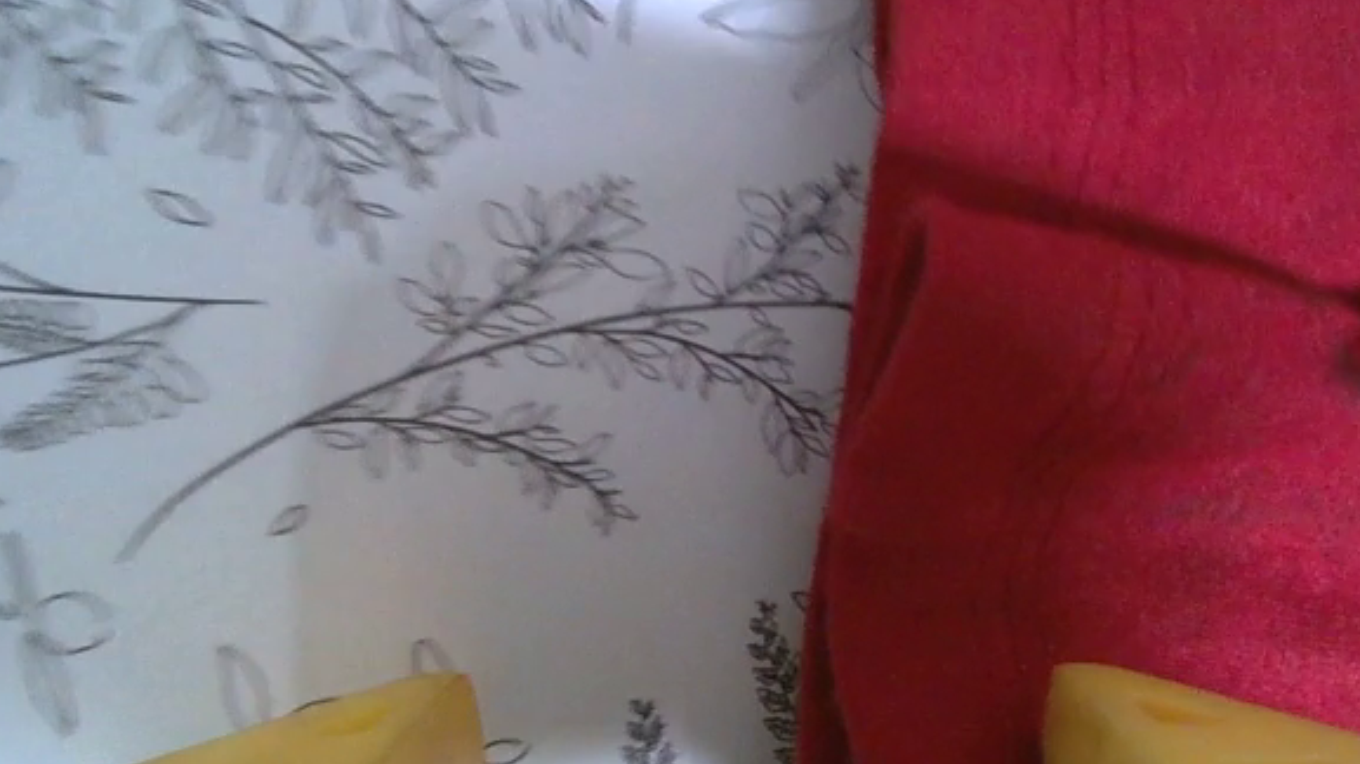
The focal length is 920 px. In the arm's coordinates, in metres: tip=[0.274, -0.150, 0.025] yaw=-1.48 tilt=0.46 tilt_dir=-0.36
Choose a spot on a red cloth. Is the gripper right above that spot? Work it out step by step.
Red cloth: at (1167, 420)
Where the gripper would land: (737, 666)
Gap right in the picture ≈ 0.044 m
Gap up in the picture ≈ 0.028 m
Picture right, in the arm's axes = (cos(yaw), sin(yaw)) = (cos(-1.48), sin(-1.48)) = (0.091, -0.996)
Picture up, in the arm's axes = (-sin(yaw), cos(yaw)) = (0.996, 0.091)
Move = gap right × picture right + gap up × picture up = 0.044 × (0.091, -0.996) + 0.028 × (0.996, 0.091) = (0.032, -0.041) m
Target = tip + move = (0.274, -0.150) + (0.032, -0.041) = (0.306, -0.191) m
Distance to move = √(0.032² + (-0.041)²) = 0.052 m
Lined up (within 0.02 m)? 0.052 ≥ 0.02, so no
